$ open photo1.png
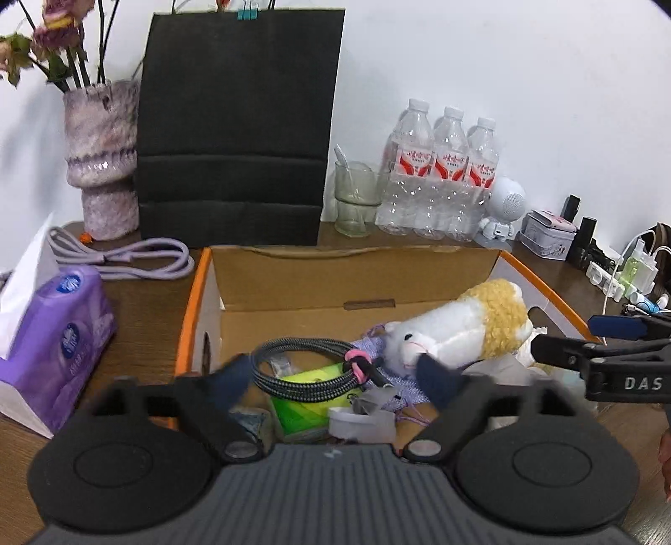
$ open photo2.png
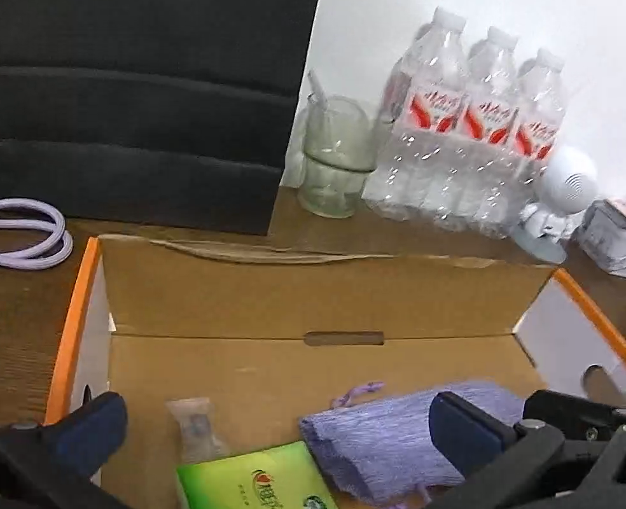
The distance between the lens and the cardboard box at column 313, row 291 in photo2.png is twenty-nine centimetres.
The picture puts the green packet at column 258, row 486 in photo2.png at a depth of nineteen centimetres.
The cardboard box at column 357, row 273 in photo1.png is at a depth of thirty-one centimetres.
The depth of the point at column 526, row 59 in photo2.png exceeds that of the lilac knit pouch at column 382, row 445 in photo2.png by twenty-six centimetres.
